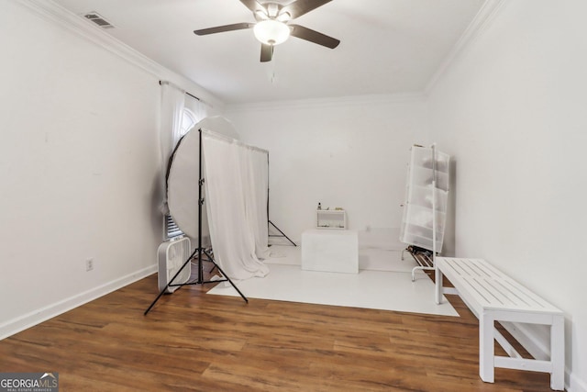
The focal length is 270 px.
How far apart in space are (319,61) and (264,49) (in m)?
1.24

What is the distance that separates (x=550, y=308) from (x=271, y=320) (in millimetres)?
1845

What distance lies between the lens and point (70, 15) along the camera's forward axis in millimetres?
2490

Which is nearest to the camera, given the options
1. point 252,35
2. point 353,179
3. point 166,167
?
point 252,35

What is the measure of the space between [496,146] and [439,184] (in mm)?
1066

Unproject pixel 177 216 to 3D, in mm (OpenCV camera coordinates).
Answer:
(-1360, 237, 3223)

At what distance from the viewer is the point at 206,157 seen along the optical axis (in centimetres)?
293

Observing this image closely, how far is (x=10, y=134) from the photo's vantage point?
2.10 meters

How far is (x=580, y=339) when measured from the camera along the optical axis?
1.42 m

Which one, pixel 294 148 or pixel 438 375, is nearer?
pixel 438 375

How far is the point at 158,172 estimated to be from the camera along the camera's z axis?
12.0 ft

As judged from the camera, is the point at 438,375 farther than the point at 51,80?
No

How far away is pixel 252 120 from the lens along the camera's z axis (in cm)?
548

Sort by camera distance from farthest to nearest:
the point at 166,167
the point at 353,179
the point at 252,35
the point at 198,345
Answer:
1. the point at 353,179
2. the point at 166,167
3. the point at 252,35
4. the point at 198,345

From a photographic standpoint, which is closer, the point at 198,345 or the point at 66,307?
the point at 198,345

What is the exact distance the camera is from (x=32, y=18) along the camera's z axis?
88.4 inches

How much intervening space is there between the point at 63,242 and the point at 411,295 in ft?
11.1

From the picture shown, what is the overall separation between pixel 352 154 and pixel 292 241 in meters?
1.99

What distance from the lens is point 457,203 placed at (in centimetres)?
331

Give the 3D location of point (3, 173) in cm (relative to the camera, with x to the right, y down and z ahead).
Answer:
(-217, -17, 206)

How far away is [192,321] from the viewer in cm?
230

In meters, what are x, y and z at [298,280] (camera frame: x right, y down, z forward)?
(0.06, 1.02, 3.32)

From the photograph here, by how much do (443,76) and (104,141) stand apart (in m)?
4.28
